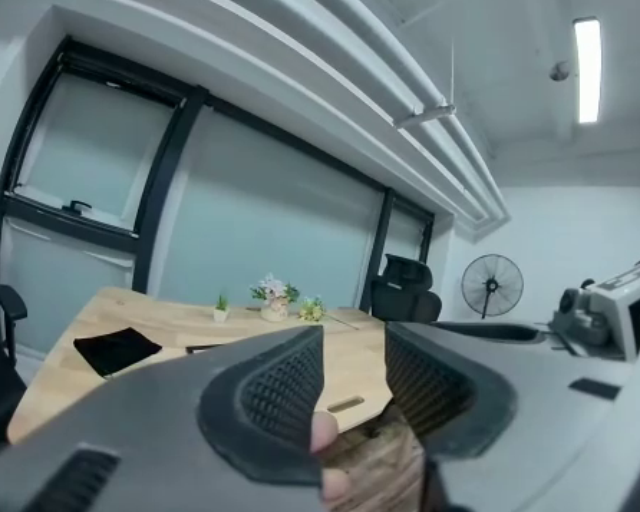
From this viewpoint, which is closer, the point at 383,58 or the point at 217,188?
the point at 383,58

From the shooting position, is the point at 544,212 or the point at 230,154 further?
the point at 544,212

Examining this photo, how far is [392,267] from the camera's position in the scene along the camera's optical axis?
3.909ft

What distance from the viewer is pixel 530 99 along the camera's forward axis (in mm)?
1294

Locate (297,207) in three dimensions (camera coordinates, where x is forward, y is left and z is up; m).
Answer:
(1.455, 0.157, 0.331)

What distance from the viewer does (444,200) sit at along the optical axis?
1.94 m

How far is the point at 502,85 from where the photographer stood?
1315mm

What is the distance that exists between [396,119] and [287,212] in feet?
3.05

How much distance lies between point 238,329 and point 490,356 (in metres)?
0.86

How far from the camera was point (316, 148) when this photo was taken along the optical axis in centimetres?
137.3

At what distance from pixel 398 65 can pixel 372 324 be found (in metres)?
1.31

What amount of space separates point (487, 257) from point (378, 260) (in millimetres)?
1529

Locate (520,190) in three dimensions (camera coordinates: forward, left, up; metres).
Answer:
(2.062, -2.686, 0.792)

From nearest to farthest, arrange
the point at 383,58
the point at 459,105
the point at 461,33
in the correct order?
the point at 383,58 < the point at 461,33 < the point at 459,105

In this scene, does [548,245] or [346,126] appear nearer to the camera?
[346,126]

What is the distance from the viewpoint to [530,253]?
1.95m

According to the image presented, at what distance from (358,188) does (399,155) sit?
0.44 meters

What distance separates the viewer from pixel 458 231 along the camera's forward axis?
7.250ft

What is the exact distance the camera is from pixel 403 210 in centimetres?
200.4

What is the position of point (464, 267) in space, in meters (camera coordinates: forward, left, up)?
(2.460, -1.865, -0.211)

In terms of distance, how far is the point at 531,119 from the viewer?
154.8cm

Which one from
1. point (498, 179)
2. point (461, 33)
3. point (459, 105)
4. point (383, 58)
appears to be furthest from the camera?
point (498, 179)

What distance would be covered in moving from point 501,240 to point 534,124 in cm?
165.1
